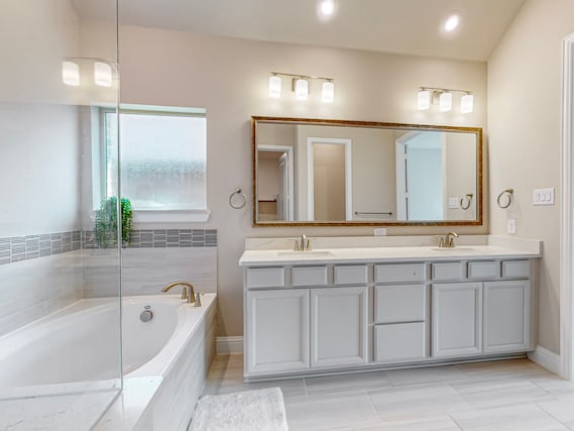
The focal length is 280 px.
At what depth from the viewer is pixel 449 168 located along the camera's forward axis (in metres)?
2.69

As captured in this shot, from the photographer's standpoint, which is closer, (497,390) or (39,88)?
(39,88)

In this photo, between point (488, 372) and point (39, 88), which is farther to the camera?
point (488, 372)

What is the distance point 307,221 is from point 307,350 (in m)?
1.02

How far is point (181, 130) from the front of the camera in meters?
2.36

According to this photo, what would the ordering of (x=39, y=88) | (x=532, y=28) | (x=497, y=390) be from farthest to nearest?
(x=532, y=28) → (x=497, y=390) → (x=39, y=88)

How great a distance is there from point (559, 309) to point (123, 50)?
3.87 m

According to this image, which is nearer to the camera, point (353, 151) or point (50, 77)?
point (50, 77)

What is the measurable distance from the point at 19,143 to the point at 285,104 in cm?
182

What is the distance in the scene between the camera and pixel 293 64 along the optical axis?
7.97 feet

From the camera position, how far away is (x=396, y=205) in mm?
2574

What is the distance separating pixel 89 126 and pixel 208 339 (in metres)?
1.67

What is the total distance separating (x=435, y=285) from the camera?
6.81 ft

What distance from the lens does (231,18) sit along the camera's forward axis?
7.35 feet

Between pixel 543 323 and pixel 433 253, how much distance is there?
3.26 ft

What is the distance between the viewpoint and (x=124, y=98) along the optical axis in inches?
86.8

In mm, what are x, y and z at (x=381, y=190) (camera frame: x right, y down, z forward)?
(855, -229, 2552)

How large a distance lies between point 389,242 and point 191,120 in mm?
2070

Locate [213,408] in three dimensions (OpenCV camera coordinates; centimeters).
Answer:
(-44, 114, 162)

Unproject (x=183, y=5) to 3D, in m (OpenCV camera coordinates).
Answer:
(-0.82, -1.64, 2.13)

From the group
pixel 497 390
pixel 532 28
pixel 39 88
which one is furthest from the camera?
pixel 532 28

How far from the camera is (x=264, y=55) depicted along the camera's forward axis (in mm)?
2386

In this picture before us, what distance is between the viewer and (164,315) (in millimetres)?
2084
